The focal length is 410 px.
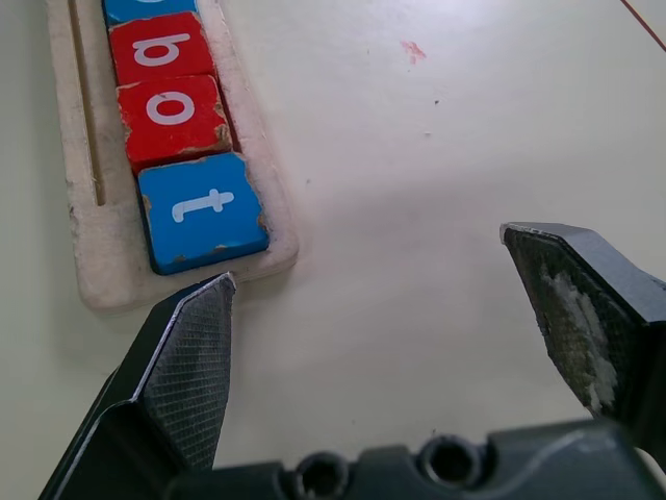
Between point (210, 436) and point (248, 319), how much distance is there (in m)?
0.045

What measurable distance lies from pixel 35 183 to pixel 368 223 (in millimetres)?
107

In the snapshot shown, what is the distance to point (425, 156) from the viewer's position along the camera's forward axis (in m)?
0.151

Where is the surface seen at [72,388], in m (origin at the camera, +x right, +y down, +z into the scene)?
(-0.068, 0.037, 0.109)

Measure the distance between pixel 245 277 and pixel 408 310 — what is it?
50 mm

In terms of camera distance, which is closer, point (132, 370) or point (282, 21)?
point (132, 370)

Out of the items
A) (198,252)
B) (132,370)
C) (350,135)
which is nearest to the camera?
(132,370)

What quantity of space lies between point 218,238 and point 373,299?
4.9 cm

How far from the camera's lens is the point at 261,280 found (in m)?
0.123

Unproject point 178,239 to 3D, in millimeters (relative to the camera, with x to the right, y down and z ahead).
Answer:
(-40, -3, 110)

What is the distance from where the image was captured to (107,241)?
0.373 feet

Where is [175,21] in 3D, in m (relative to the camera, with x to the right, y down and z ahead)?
(-0.053, -0.080, 0.143)

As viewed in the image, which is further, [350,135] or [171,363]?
[350,135]

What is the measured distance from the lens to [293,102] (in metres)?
0.150

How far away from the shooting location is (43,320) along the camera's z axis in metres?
0.115

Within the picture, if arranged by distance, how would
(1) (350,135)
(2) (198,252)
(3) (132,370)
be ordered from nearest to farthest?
1. (3) (132,370)
2. (2) (198,252)
3. (1) (350,135)

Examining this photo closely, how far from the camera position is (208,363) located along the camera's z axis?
0.269 feet

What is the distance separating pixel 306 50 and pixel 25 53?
0.103 metres

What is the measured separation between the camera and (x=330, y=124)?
5.91 inches

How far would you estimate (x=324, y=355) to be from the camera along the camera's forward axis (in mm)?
116

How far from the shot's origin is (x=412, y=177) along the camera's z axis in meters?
0.146

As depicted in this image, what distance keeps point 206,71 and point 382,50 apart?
0.077 meters
